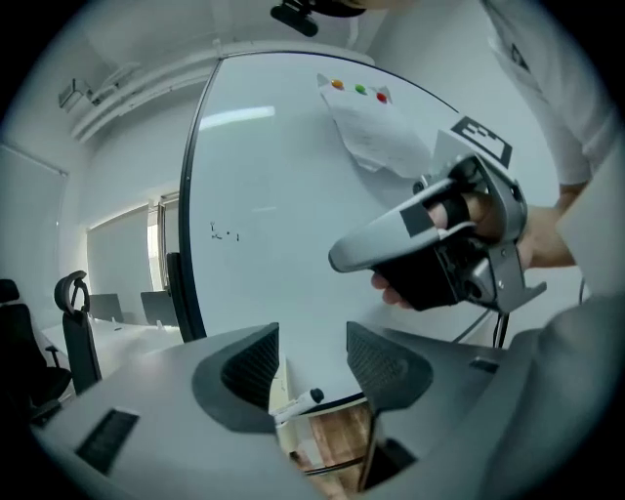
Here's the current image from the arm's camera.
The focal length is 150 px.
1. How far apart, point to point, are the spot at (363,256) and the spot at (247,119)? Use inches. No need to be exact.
12
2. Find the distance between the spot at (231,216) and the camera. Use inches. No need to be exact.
8
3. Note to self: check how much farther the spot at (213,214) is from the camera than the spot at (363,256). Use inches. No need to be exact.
3
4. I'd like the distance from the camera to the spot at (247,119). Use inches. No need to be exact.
8
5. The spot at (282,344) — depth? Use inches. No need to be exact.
8
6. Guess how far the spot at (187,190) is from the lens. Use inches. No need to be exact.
7
